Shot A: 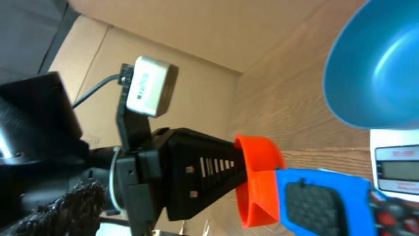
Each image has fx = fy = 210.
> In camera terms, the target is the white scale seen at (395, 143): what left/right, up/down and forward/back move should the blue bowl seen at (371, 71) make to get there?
Right 7 millimetres / down 97 millimetres / back 29 millimetres
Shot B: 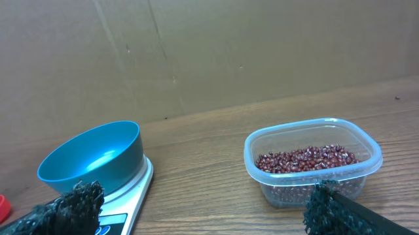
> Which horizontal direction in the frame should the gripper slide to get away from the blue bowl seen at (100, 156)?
Right
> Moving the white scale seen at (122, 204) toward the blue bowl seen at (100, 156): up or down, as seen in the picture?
Up
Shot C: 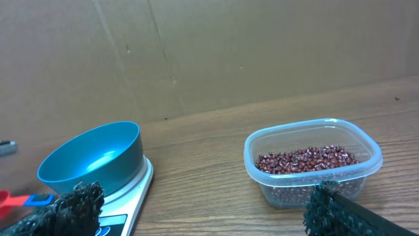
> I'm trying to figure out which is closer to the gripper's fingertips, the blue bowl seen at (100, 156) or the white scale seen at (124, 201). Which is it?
The white scale
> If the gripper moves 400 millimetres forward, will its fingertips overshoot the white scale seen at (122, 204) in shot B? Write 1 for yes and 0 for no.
1
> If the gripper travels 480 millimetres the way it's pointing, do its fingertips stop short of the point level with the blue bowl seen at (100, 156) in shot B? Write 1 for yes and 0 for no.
0
